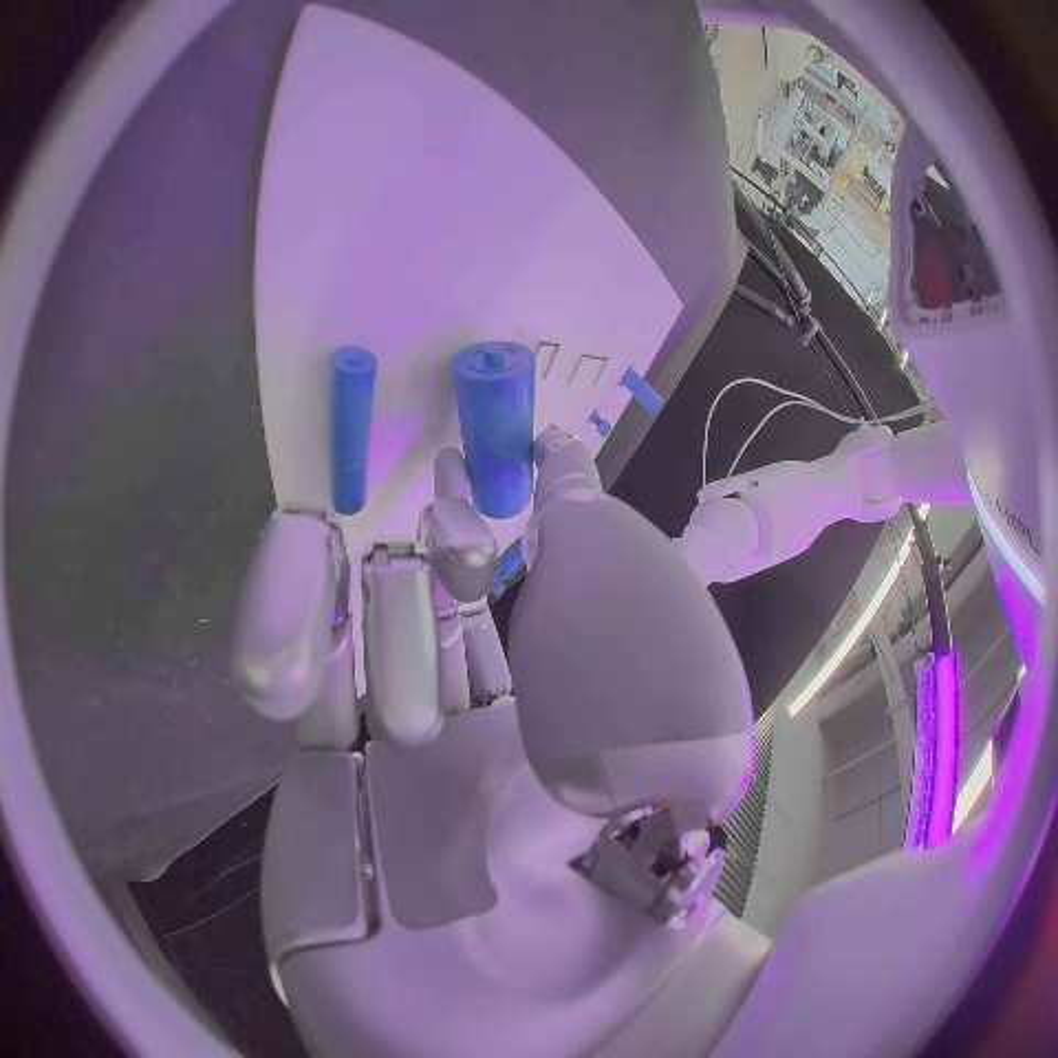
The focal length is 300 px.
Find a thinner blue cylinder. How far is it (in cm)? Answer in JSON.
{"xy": [353, 426], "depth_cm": 8.3}
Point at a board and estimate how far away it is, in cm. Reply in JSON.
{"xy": [422, 245], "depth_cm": 7.4}
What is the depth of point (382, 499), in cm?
13.8
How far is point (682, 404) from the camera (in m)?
0.687
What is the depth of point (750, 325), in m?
0.520
